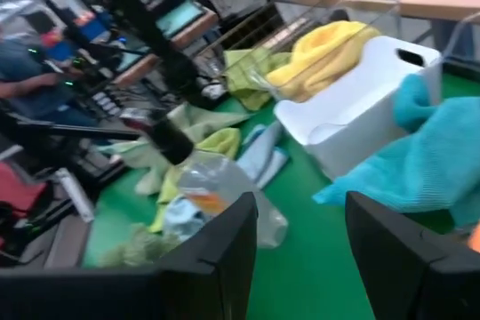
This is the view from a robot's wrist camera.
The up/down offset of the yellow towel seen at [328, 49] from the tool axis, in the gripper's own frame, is six centimetres up.
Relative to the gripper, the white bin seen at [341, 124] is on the right.
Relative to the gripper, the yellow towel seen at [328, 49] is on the right.
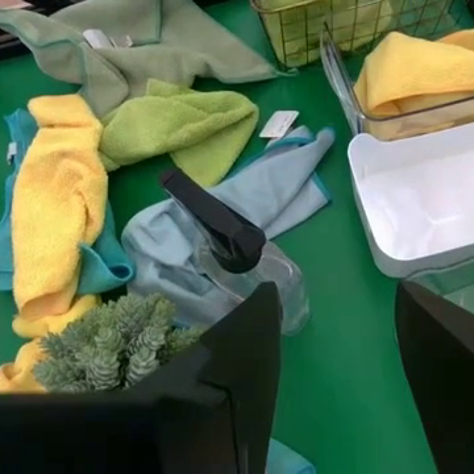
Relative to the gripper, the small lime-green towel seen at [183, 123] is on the left.
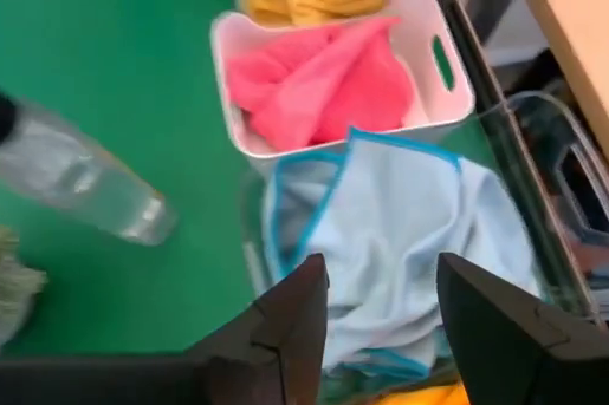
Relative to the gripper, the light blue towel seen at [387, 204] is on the right.
